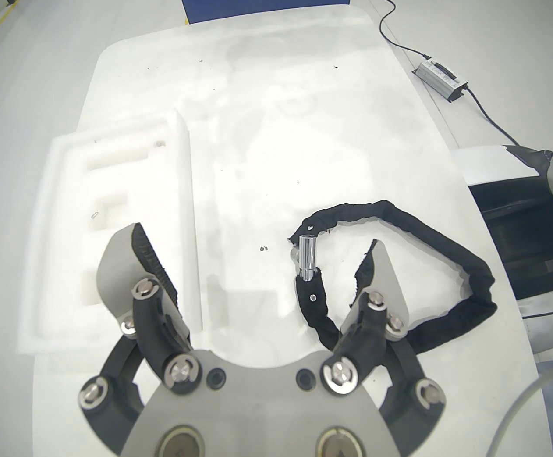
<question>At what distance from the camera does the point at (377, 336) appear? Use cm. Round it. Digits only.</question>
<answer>8</answer>
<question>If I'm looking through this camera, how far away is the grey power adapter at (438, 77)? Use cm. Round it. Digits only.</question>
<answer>112</answer>
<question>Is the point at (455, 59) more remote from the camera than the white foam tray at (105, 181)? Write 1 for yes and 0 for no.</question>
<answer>1</answer>
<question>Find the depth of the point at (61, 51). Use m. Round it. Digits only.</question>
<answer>1.40</answer>
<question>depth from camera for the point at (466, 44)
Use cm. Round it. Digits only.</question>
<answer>135</answer>
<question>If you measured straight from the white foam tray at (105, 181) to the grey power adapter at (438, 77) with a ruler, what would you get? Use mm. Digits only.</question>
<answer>1598</answer>
